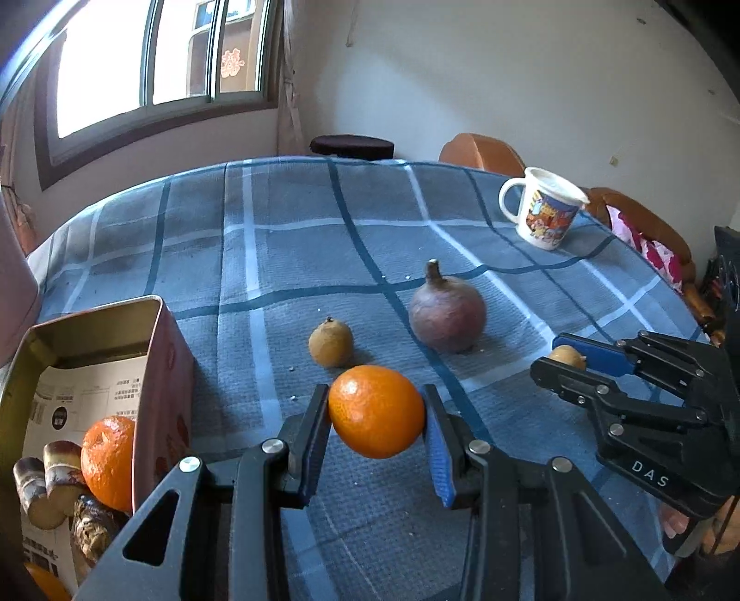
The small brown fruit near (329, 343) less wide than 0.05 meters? Yes
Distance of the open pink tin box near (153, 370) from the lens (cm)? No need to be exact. Approx. 10 centimeters
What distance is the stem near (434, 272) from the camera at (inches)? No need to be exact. Approx. 6 inches
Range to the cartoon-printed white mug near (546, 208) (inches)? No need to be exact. Approx. 12 inches
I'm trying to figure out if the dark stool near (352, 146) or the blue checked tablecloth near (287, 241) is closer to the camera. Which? The blue checked tablecloth
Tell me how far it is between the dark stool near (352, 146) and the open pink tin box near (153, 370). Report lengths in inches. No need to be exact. Approx. 78 inches
